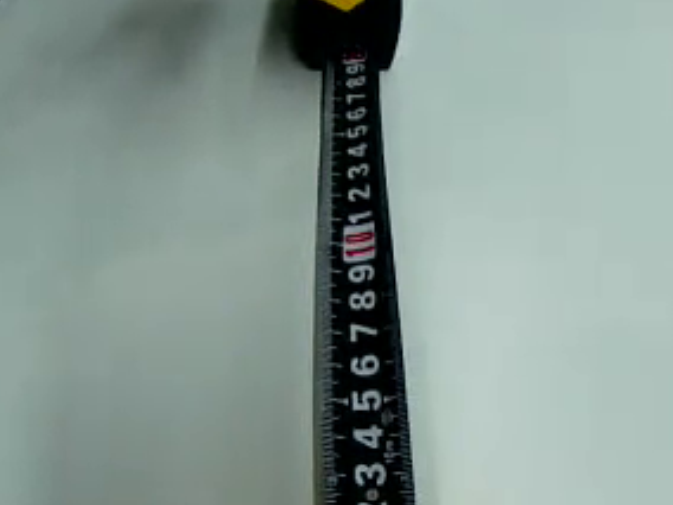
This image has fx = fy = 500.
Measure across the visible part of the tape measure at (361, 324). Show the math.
Physical span ~ 2.2 cm
Opposite edges: (319, 328), (397, 321)
Apparent span = sqrt((397 - 319)**2 + (328 - 321)**2) = 78 px
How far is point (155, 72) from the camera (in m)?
0.21
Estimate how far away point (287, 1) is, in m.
0.23
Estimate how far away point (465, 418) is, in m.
0.15
